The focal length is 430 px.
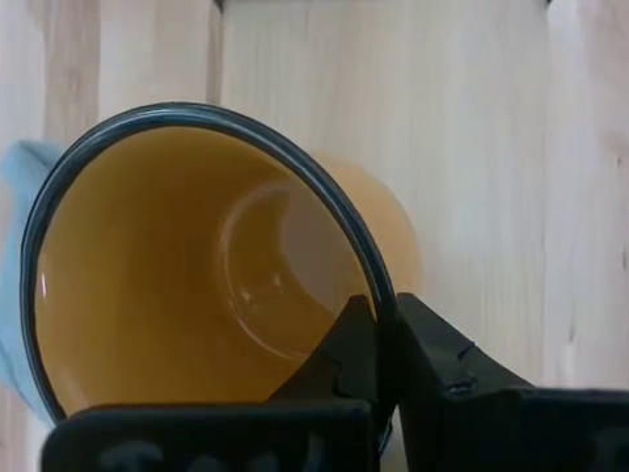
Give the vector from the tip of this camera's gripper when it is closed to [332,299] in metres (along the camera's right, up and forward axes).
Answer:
(-0.008, -0.007, 0.067)

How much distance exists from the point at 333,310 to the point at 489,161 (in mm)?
182

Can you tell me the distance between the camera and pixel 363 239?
0.315ft

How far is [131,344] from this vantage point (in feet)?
0.488

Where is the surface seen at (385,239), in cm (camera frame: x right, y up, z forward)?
(5.0, -0.2, 29.6)

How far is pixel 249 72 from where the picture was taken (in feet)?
1.054

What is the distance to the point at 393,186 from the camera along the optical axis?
301 millimetres

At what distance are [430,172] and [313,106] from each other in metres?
0.097

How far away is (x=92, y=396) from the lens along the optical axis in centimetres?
13.5

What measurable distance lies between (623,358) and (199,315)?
0.911ft

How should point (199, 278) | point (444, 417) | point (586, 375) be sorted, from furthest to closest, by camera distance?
point (586, 375) > point (199, 278) > point (444, 417)

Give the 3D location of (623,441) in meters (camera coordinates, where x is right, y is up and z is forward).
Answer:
(0.026, -0.018, 0.035)

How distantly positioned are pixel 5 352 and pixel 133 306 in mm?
258

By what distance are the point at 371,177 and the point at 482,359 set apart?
0.242m

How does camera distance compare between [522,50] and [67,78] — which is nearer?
[522,50]

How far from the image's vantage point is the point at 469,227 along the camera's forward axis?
292 millimetres

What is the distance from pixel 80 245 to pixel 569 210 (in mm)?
288

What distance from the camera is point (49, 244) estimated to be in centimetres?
13.4

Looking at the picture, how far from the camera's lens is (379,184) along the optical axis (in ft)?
0.990

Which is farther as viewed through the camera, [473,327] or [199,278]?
[473,327]

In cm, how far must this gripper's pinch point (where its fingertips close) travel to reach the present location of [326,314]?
7.1

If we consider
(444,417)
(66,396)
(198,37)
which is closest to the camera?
(444,417)

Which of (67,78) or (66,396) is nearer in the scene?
(66,396)

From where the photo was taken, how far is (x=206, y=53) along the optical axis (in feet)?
1.077

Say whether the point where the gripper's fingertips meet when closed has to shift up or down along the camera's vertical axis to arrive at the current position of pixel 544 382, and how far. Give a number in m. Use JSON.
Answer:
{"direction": "down", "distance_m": 0.080}

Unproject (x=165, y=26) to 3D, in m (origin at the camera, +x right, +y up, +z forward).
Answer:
(-0.115, 0.163, 0.335)

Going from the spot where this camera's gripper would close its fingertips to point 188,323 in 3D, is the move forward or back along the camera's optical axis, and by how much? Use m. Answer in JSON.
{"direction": "forward", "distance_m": 0.055}
